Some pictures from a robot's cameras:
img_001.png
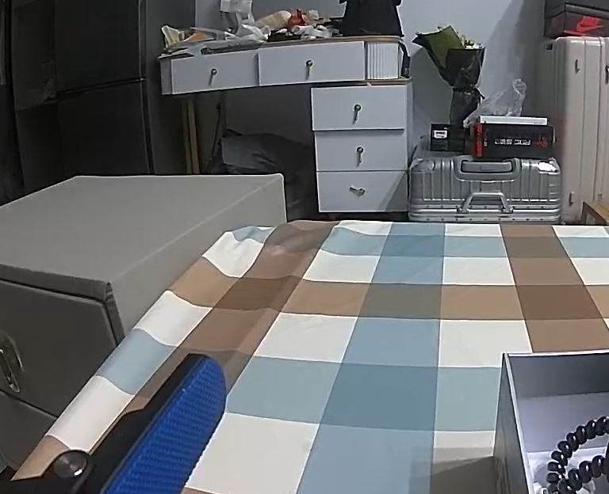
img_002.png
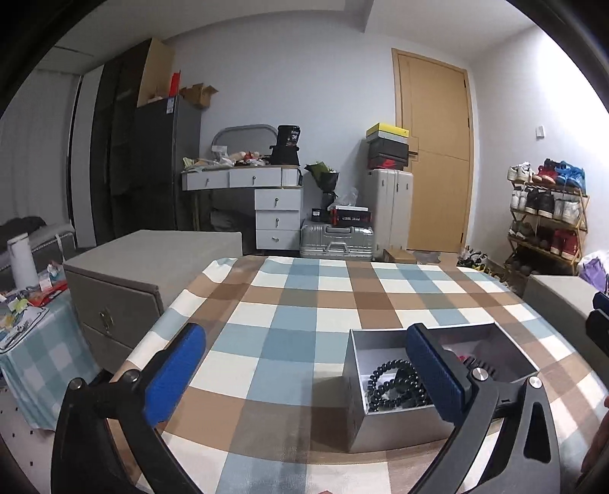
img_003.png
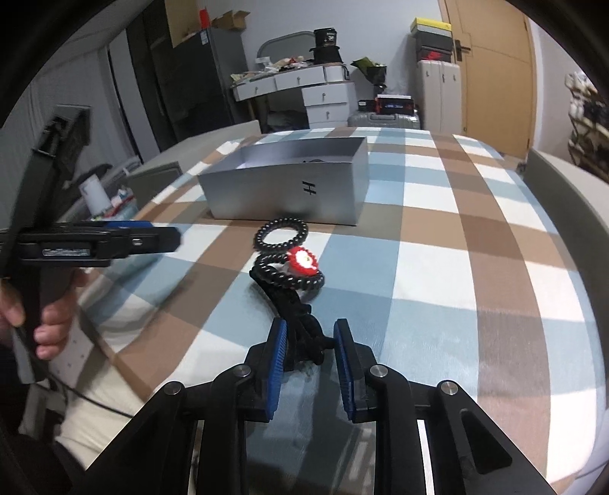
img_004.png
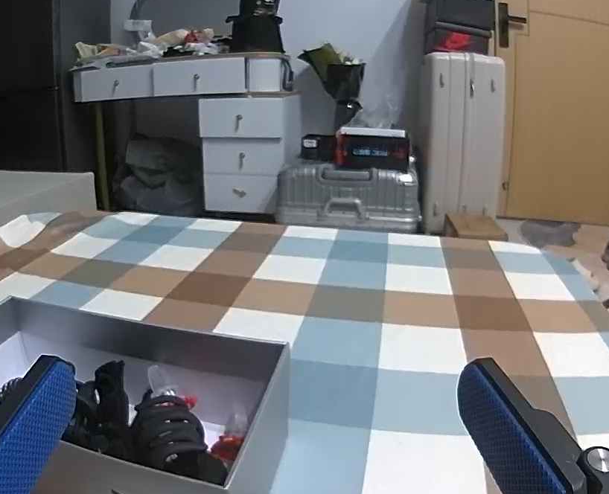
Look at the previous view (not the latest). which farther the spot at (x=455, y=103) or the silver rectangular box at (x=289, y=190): the spot at (x=455, y=103)
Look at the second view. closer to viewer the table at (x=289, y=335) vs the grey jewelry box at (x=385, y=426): the grey jewelry box
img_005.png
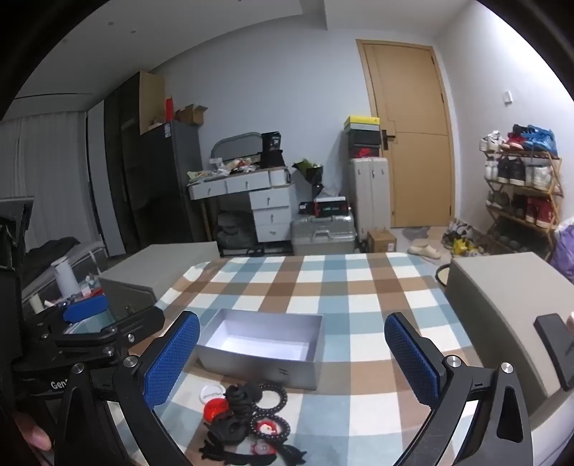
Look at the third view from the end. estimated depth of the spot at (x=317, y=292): 0.17 m
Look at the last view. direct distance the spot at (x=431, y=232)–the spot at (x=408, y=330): 2.27 m
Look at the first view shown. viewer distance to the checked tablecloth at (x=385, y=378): 0.29 m
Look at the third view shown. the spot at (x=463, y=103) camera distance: 1.34 m
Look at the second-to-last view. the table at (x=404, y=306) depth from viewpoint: 0.39 m
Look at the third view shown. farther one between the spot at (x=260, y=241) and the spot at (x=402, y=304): the spot at (x=260, y=241)
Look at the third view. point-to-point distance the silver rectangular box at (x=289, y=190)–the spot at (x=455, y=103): 1.64 m
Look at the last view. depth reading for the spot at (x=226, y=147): 2.06 m
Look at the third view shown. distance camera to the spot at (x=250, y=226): 0.25 m
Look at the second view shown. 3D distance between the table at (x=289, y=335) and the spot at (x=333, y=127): 2.03 m
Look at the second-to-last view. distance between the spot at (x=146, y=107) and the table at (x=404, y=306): 2.12 m
